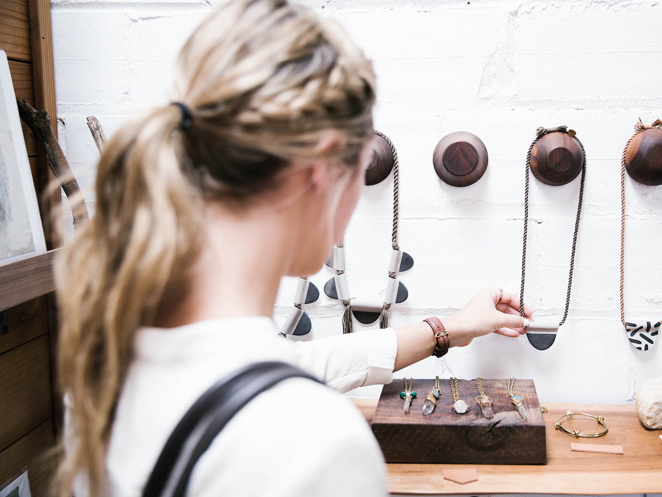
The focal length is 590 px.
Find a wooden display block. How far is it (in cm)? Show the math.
Pixel: (461, 428)
Endpoints: (372, 424), (545, 428)
Size in the image = √((545 - 372)² + (428 - 424)²) = 173 px
Physical size ≈ 24.2 cm
Distance from the camera = focal length × physical size / size in the image = 590 × 24.2 / 173 = 82.5 cm
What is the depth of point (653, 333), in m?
0.96
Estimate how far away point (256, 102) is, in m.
0.45
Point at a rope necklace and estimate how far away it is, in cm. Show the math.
Pixel: (648, 327)
Endpoints: (644, 349), (648, 125)
Size in the image = √((648 - 644)² + (349 - 125)²) = 224 px
Physical size ≈ 36.3 cm
Distance from the camera = focal length × physical size / size in the image = 590 × 36.3 / 224 = 95.6 cm
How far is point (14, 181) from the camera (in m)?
0.86
